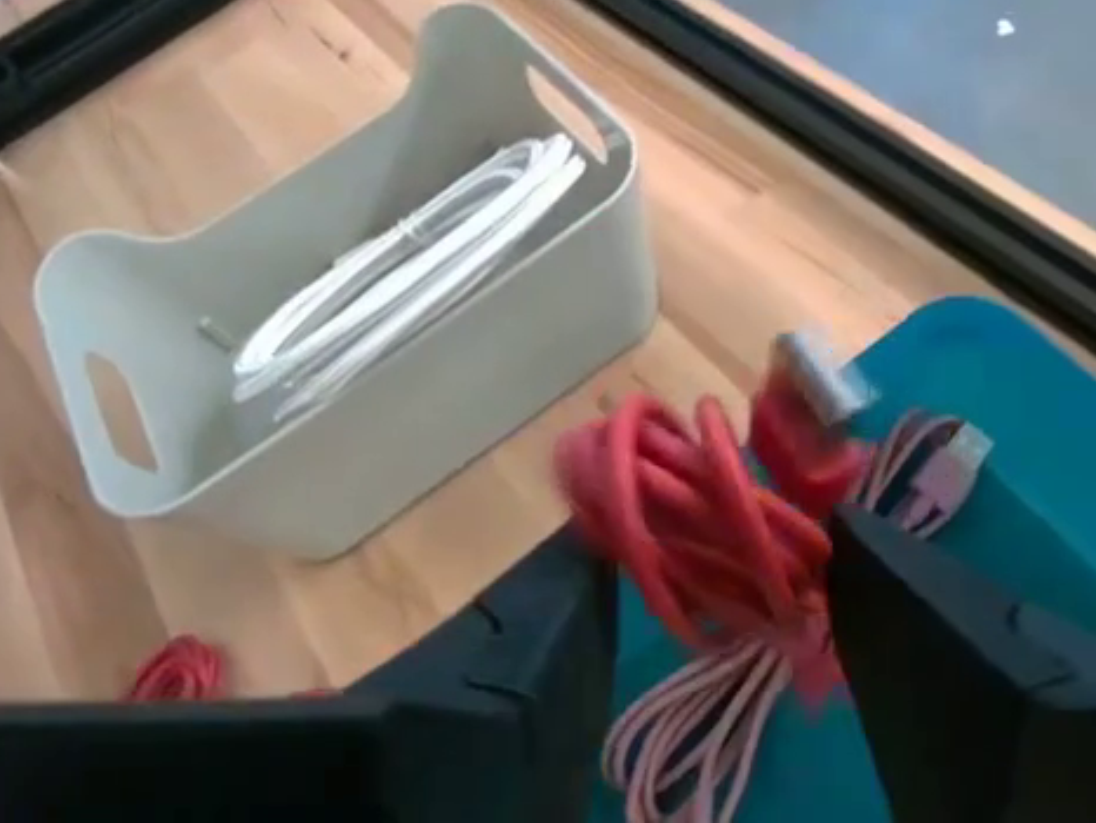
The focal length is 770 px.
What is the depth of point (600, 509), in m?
0.096
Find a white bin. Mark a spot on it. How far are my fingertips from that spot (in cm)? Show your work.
Where the fingertips would meet: pixel (731, 531), depth ~ 10.9 cm
White bin: pixel (297, 492), depth ~ 23.9 cm
Ahead = object depth - fingertip depth = 23.9 - 10.9 = 13.0 cm
Right of the fingertips ~ -12.4 cm
Down from the fingertips ~ 1.0 cm
Distance = sqrt(ahead**2 + right**2 + down**2) = sqrt(13.0**2 + (-12.4)**2 + 1.0**2) = 18.0 cm
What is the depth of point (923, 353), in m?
0.218
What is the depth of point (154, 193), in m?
0.408
